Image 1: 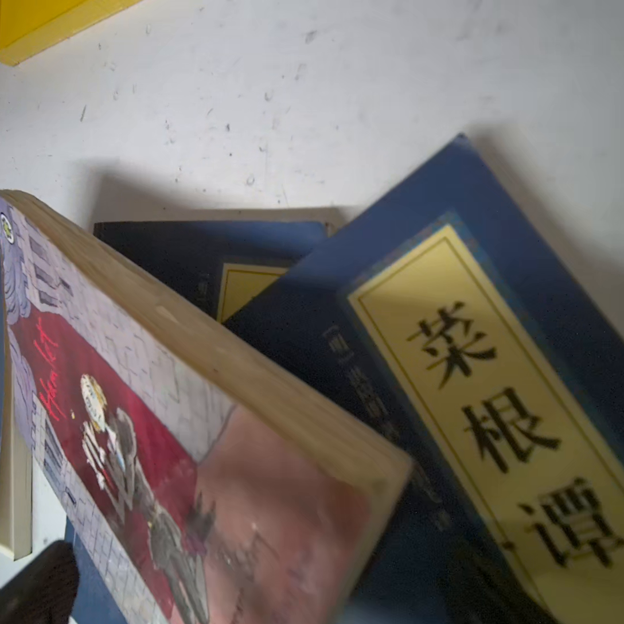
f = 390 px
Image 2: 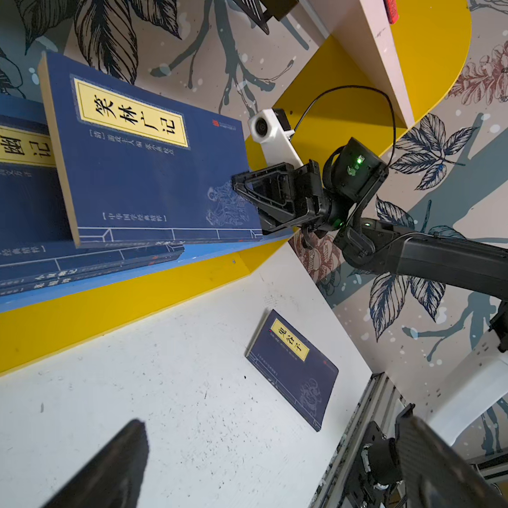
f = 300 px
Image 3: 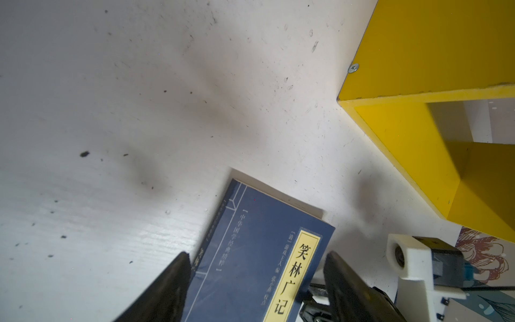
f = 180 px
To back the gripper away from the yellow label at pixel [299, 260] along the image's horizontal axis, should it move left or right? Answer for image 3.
left
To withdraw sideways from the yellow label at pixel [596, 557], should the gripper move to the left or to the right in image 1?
left
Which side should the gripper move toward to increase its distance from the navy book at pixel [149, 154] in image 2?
right
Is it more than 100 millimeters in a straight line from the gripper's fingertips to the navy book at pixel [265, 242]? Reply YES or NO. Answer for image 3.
NO
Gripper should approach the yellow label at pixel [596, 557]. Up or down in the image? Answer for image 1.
up
